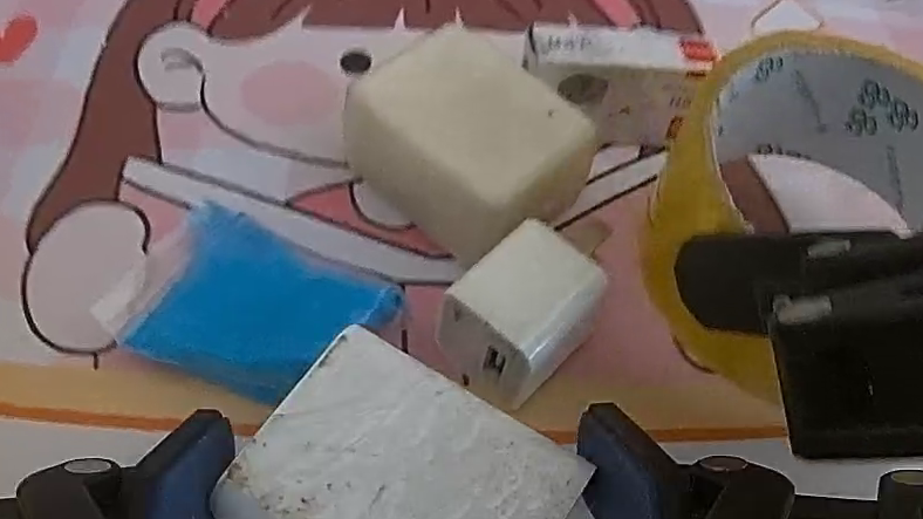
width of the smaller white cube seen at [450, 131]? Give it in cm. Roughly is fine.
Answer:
6 centimeters
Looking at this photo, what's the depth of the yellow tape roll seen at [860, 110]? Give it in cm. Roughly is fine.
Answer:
20 centimeters
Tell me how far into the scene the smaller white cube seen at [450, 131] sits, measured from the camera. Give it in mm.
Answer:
209 millimeters
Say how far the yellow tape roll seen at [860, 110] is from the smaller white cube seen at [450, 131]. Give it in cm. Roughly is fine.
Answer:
11 centimeters
